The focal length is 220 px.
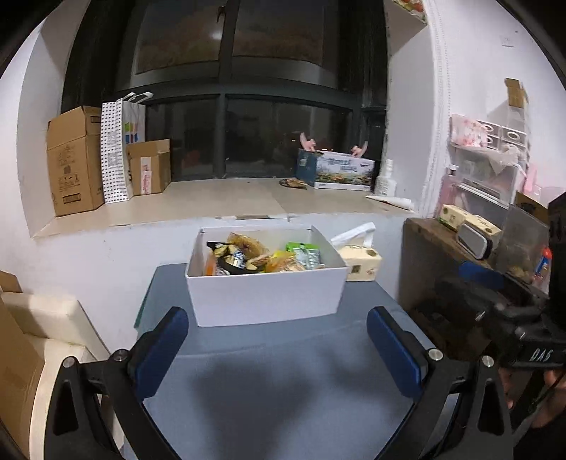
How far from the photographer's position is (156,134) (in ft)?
2.767

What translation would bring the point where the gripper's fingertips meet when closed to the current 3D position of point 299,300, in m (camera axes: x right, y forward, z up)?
(0.039, 0.266, -0.070)

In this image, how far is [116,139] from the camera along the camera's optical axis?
55.8 centimetres

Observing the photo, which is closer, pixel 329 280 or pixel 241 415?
pixel 241 415

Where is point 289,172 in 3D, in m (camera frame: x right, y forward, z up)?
(0.054, 1.115, 0.384)

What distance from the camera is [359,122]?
3.349 ft

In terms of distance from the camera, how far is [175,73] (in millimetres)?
725

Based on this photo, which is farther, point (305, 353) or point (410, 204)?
point (410, 204)

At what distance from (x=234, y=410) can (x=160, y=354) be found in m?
0.252

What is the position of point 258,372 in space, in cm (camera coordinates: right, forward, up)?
(-3.3, 30.9, -20.7)

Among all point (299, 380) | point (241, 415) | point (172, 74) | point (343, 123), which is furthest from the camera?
point (343, 123)

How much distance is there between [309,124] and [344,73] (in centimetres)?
40.9

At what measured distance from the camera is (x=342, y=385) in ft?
0.947

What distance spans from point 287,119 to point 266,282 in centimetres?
94.1

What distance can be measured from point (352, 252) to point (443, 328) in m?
1.037

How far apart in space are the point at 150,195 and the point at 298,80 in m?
0.900

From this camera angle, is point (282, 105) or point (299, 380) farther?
point (282, 105)

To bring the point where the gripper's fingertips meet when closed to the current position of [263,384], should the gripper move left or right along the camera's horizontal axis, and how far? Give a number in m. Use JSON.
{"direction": "left", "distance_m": 0.025}

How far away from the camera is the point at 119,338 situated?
0.640 meters

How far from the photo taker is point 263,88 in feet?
2.774

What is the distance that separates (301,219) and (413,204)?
0.513 meters

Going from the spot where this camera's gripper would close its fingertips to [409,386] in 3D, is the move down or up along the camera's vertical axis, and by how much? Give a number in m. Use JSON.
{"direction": "down", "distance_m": 0.022}

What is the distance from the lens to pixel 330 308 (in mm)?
429

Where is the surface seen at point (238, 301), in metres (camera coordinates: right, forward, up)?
(-0.071, 0.367, -0.098)

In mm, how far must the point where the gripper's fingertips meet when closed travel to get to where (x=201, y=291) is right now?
253

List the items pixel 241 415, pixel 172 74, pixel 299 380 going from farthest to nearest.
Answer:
pixel 172 74, pixel 299 380, pixel 241 415

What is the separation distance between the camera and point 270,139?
1.010m
